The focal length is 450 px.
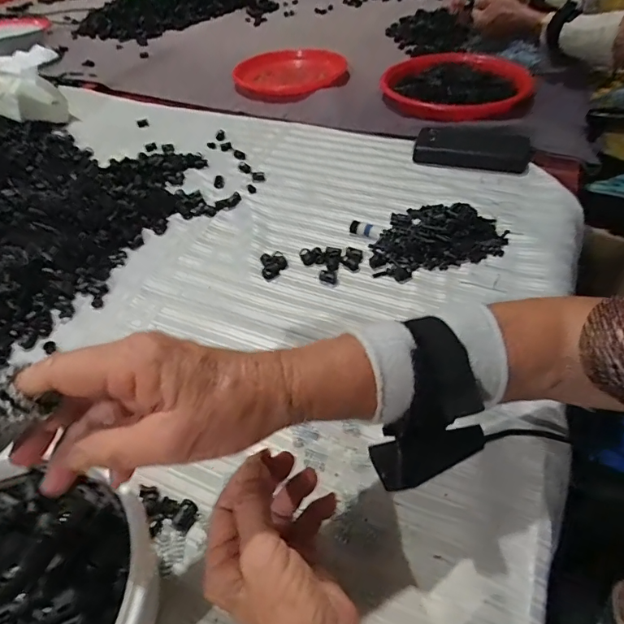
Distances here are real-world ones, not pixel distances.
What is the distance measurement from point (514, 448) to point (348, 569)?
15.3cm

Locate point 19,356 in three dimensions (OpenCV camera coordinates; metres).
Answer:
(-0.284, 0.043, 0.438)

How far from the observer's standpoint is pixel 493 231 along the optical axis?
1.632 feet

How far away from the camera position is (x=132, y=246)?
54.1 cm

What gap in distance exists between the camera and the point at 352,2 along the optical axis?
3.052 ft

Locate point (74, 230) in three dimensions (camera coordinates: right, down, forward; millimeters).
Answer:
(-280, -96, 531)

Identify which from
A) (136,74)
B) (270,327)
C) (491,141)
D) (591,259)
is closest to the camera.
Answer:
(270,327)

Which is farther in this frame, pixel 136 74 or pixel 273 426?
pixel 136 74

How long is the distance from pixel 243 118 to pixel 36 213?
1.176 feet

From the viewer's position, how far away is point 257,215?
0.56m

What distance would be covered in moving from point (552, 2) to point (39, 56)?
75.4 centimetres

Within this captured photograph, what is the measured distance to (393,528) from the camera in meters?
0.32

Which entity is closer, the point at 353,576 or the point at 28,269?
the point at 353,576

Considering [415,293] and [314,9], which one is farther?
[314,9]

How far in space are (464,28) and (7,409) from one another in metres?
0.76

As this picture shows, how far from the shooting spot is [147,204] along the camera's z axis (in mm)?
575

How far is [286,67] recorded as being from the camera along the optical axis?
81.0 centimetres

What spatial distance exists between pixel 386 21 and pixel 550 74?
1.214ft

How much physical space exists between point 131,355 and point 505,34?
0.66 m

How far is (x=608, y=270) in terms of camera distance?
0.74m

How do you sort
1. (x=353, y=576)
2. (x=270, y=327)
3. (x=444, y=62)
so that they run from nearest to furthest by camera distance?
(x=353, y=576) → (x=270, y=327) → (x=444, y=62)

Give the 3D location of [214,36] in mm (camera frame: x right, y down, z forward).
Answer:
(-219, -619, 1016)

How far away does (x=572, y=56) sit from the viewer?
579 millimetres
